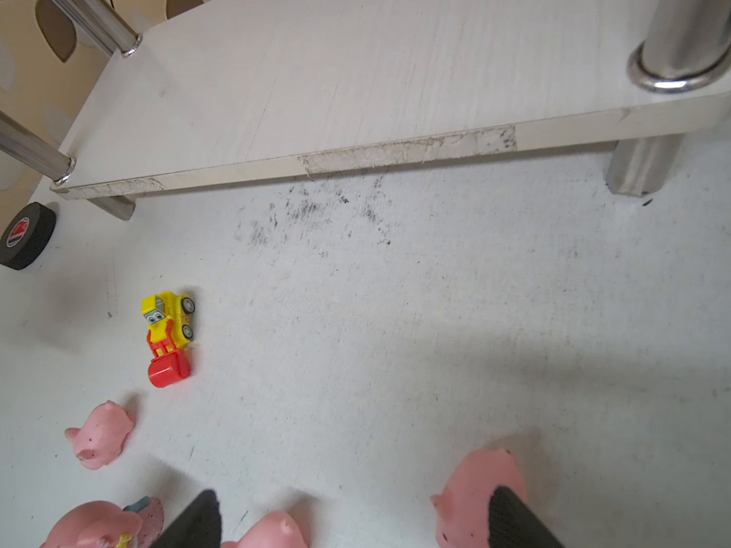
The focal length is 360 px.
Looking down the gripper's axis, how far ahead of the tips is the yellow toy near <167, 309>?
18.4 cm

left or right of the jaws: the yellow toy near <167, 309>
left

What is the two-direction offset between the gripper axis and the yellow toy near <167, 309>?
left by 14.2 cm, down by 3.6 cm

